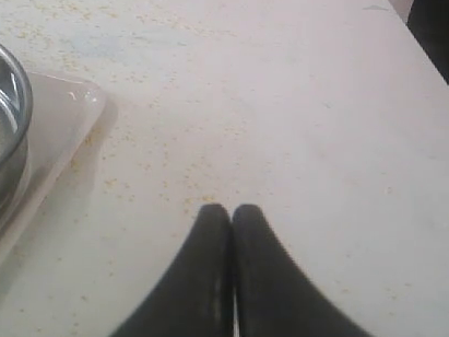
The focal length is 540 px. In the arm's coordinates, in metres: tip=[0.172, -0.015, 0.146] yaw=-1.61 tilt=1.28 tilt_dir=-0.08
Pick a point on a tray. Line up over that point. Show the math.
Tray: pixel (70, 109)
Where the gripper would land: below the picture
Offset right in the picture ≈ -0.085 m
Offset up in the picture ≈ 0.233 m
Picture right, in the arm's axes = (cos(yaw), sin(yaw)) = (cos(-1.61), sin(-1.61)) = (-0.039, -0.999)
Picture up, in the arm's axes = (-sin(yaw), cos(yaw)) = (0.999, -0.039)
Move = offset right × picture right + offset up × picture up = -0.085 × (-0.039, -0.999) + 0.233 × (0.999, -0.039) = (0.236, 0.076) m
Target = tip + move = (0.172, -0.015) + (0.236, 0.076) = (0.408, 0.061) m
Distance to move = √(0.236² + 0.076²) = 0.248 m
Lined up to begin with (within 0.02 m)? 0.248 ≥ 0.02, so no
